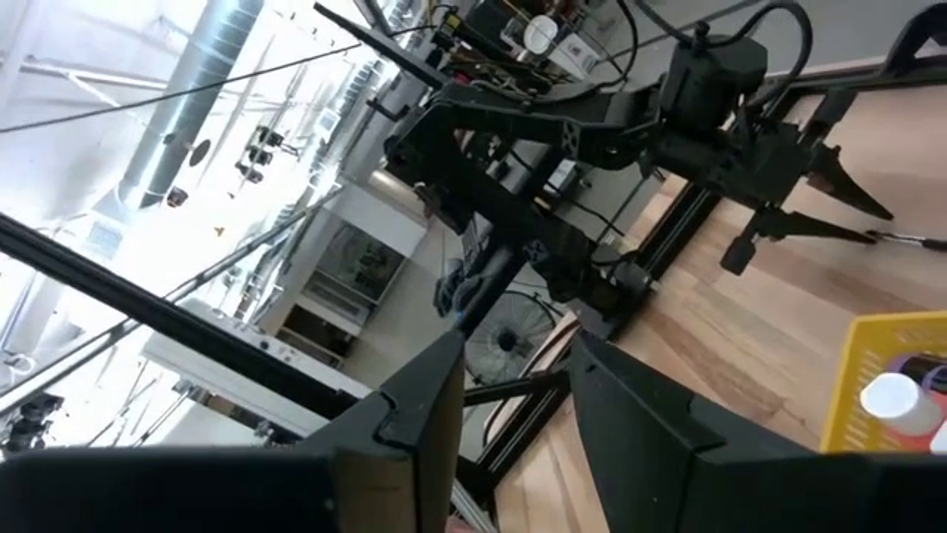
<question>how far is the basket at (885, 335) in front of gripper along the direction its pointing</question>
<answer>19.5 centimetres or so.</answer>
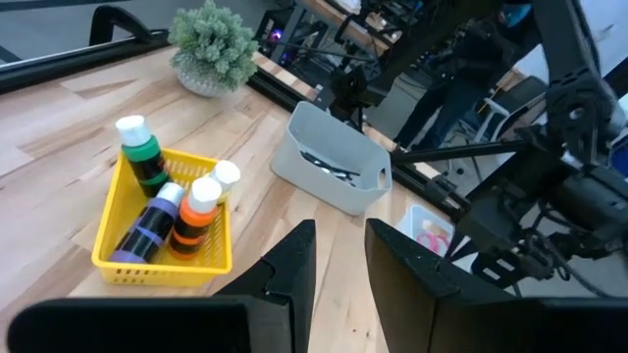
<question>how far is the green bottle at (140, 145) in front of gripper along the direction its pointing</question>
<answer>21.3 centimetres or so.</answer>
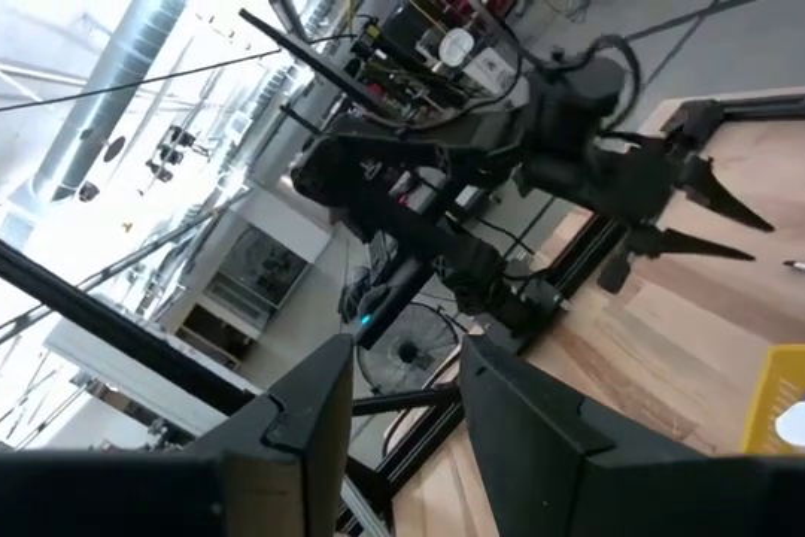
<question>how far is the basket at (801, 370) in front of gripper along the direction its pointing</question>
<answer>18.9 centimetres or so.</answer>
